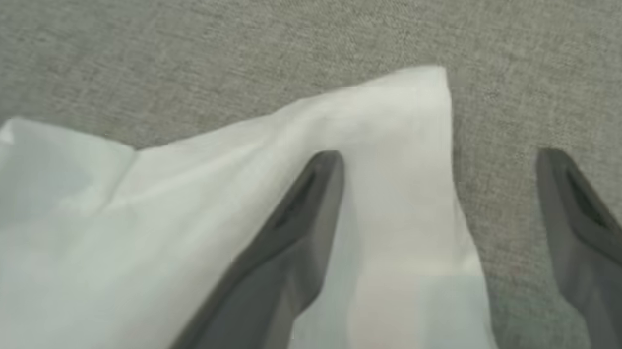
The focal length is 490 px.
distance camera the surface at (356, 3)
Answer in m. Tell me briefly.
The estimated depth of the surface at (356, 3) from the camera is 0.134 m.

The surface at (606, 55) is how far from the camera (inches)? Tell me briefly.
Measured from the camera, the surface at (606, 55) is 4.5 in away.

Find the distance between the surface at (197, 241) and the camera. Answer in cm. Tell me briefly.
From the viewpoint of this photo, the surface at (197, 241) is 12.4 cm away.

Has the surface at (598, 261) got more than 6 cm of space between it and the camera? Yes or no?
Yes

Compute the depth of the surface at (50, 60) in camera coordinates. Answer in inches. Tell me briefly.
In this image, the depth of the surface at (50, 60) is roughly 5.9 in.

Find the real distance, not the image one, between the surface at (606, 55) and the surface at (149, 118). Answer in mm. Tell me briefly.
The distance separating the surface at (606, 55) and the surface at (149, 118) is roughly 123 mm.

